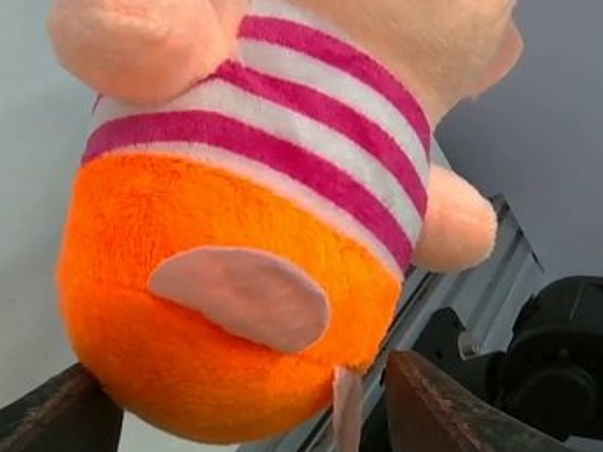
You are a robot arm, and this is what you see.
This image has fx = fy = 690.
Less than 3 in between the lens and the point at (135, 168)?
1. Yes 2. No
2
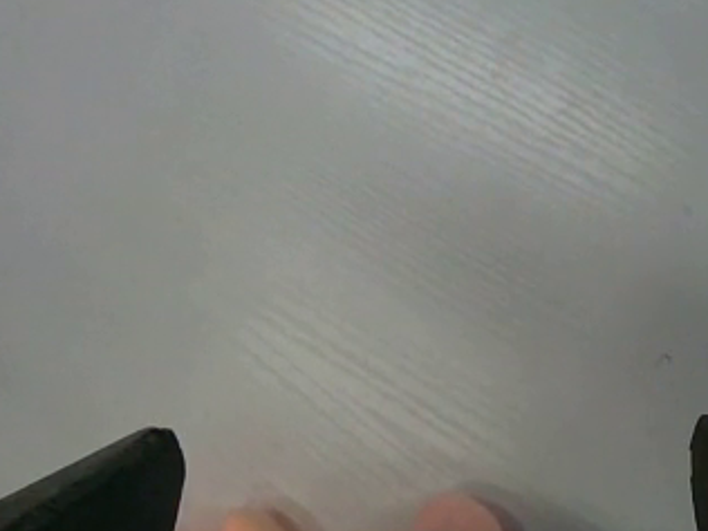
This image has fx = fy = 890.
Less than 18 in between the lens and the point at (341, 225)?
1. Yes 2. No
1
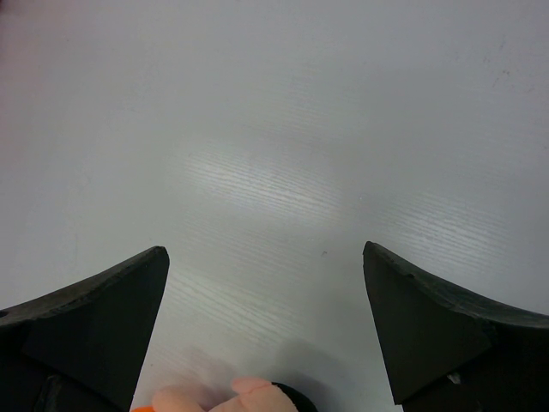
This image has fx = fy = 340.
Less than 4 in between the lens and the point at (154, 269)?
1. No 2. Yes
1
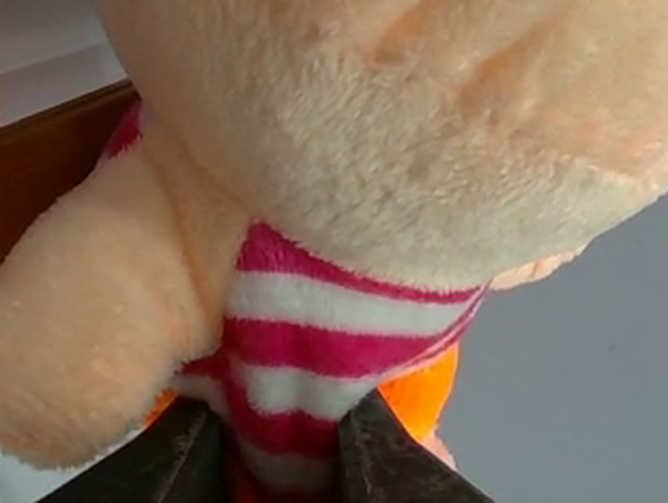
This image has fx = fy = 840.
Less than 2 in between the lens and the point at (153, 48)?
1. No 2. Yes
1
